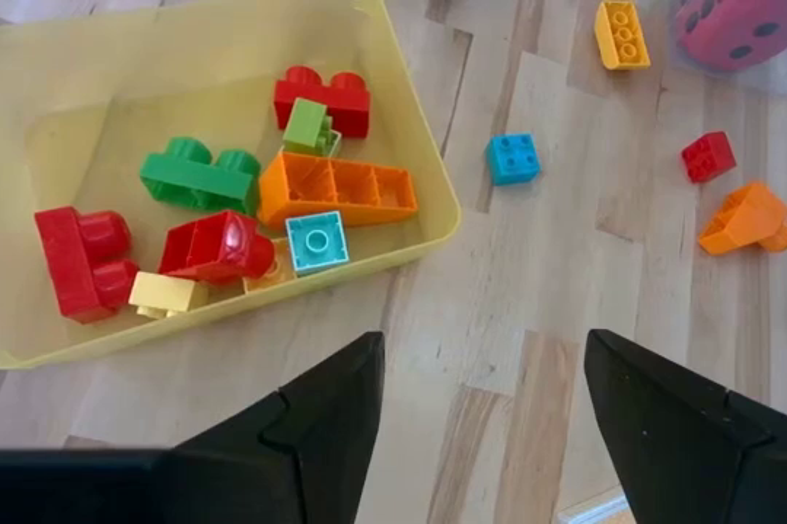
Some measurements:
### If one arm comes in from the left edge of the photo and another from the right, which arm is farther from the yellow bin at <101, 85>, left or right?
Right.

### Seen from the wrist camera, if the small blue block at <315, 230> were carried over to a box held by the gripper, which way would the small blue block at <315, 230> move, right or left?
Right.

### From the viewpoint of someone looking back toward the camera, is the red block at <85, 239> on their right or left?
Right.

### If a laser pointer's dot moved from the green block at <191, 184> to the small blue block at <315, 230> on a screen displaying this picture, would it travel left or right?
Right.

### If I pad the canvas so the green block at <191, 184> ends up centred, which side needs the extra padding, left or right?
Left.

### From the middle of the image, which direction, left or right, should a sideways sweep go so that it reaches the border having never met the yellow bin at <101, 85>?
Right.

